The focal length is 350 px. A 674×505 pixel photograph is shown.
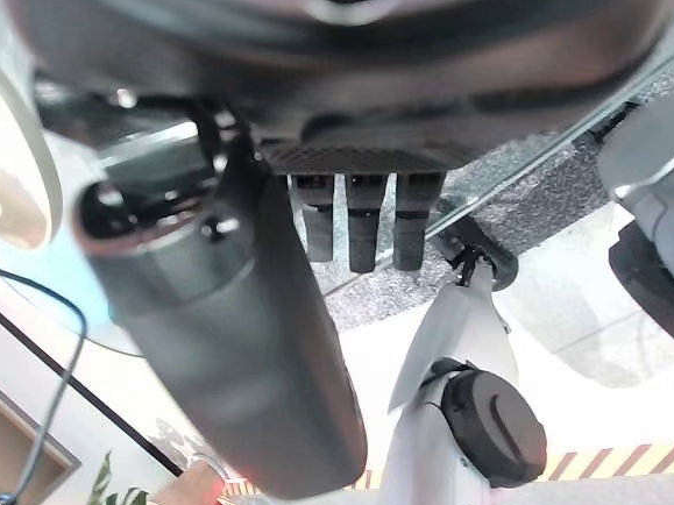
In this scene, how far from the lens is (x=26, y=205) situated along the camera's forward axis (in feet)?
0.92

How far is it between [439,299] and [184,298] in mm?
365

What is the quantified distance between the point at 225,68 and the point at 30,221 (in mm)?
335

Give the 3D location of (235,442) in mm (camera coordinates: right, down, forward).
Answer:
(-20, 37, 67)

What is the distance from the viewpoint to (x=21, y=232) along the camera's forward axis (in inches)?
11.64

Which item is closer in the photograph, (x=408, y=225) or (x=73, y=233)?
(x=73, y=233)

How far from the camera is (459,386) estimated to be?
24.7cm

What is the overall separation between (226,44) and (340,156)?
1.16 inches

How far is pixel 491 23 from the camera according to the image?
44 mm

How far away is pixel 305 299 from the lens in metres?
0.06

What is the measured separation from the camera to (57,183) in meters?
0.26

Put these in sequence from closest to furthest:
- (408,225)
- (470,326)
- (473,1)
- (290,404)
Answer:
(473,1), (290,404), (408,225), (470,326)

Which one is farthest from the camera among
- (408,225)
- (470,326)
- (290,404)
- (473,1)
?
(470,326)

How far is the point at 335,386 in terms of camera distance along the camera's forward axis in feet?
0.24

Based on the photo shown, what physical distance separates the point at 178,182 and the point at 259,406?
41mm

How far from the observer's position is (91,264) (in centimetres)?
5.1

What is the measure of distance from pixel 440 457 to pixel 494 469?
3.5cm

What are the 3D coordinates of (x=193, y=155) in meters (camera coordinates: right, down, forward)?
(-0.021, -0.014, 0.052)

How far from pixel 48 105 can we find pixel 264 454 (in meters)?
0.07

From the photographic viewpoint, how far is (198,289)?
0.171 feet

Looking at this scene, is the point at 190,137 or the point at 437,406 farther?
the point at 437,406

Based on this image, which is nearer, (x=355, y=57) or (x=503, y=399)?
(x=355, y=57)

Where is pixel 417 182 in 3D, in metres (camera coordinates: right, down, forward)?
(0.026, -0.023, 0.118)
